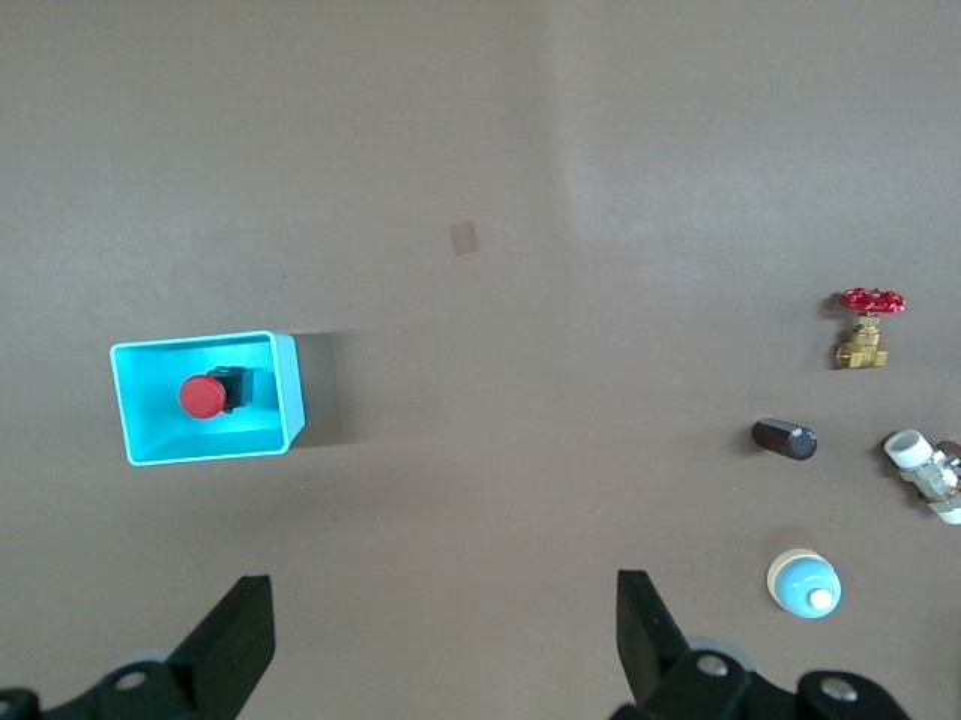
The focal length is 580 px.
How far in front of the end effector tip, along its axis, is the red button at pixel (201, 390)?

Around 12.9 in.

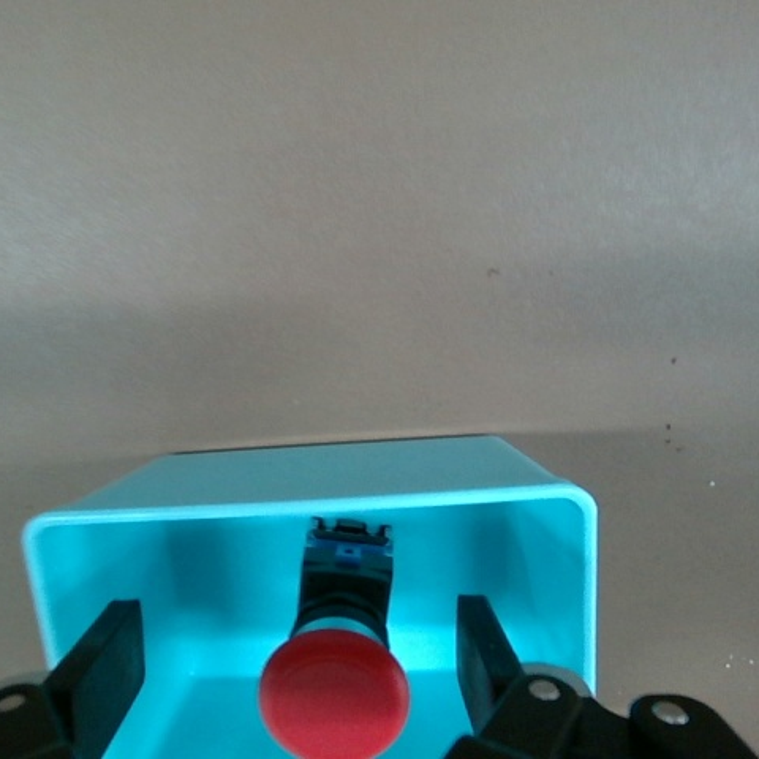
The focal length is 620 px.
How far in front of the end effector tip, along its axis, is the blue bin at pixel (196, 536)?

Around 2.6 in.

